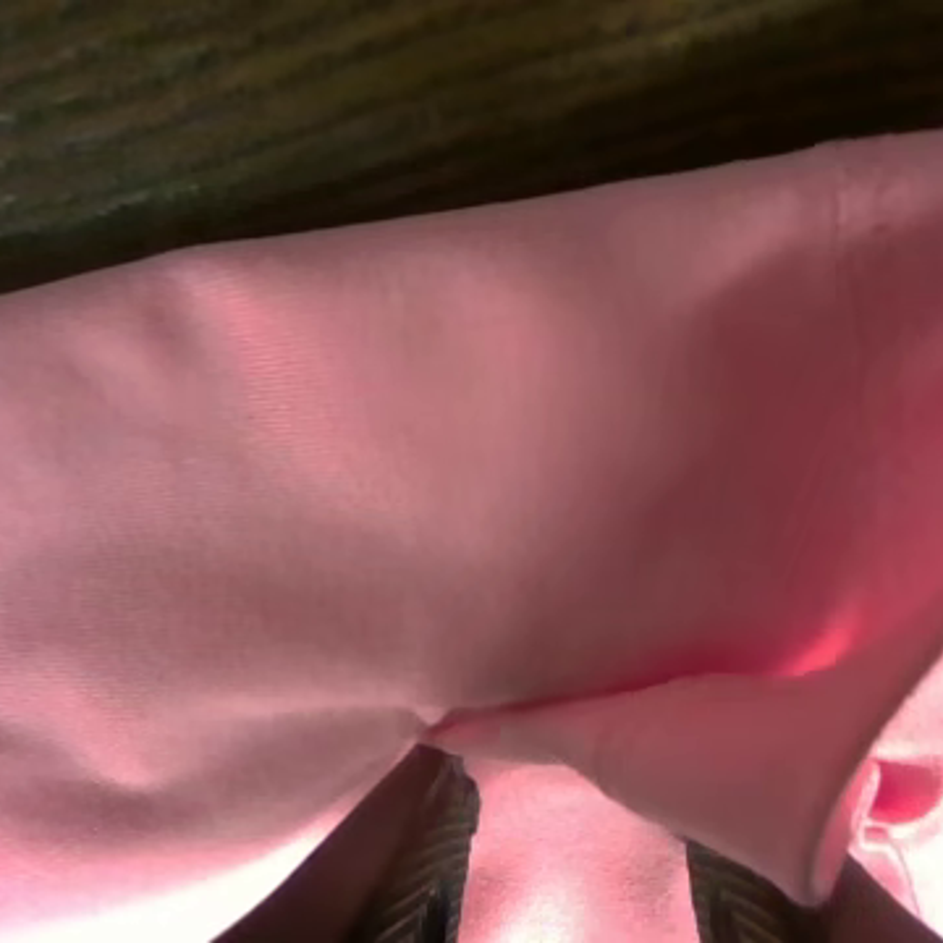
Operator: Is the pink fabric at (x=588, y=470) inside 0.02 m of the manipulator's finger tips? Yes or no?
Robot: No
